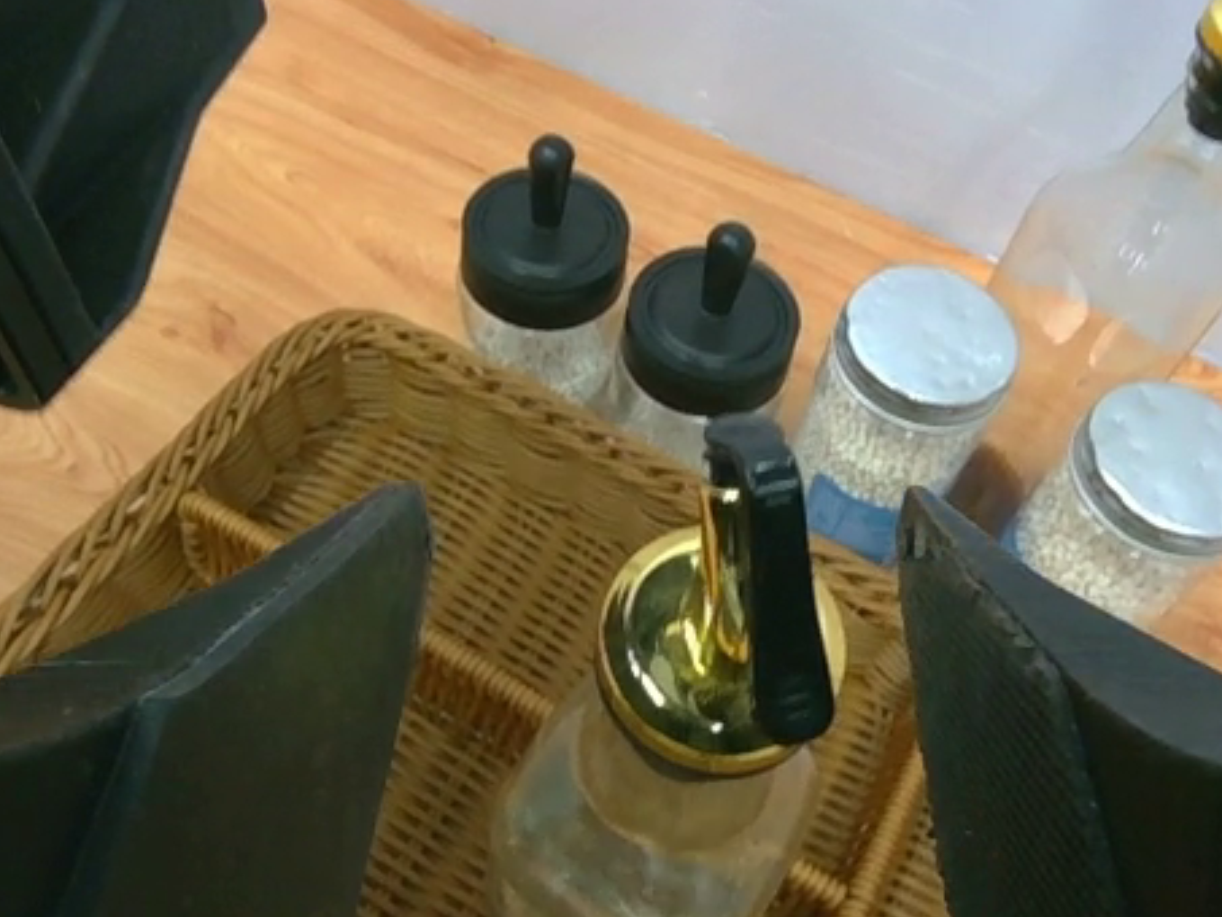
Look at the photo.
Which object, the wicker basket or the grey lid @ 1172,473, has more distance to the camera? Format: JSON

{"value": "wicker basket"}

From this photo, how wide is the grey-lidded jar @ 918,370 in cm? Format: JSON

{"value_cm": 5.3}

